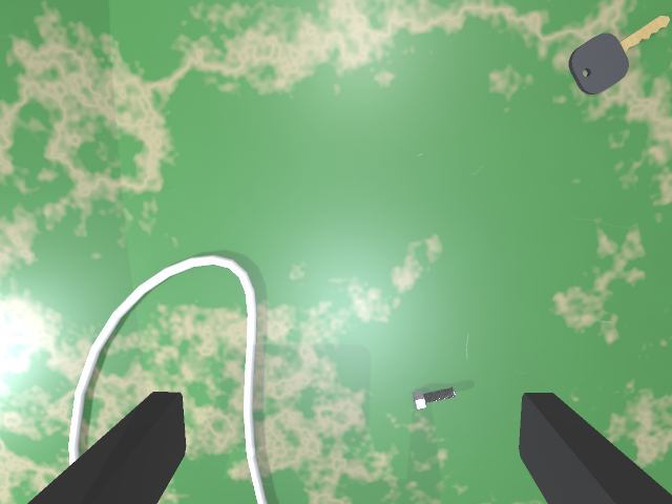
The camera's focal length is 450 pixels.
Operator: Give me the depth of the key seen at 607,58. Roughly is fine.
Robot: about 224 mm
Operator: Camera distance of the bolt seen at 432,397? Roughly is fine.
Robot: about 253 mm
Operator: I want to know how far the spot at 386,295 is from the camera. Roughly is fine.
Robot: about 249 mm
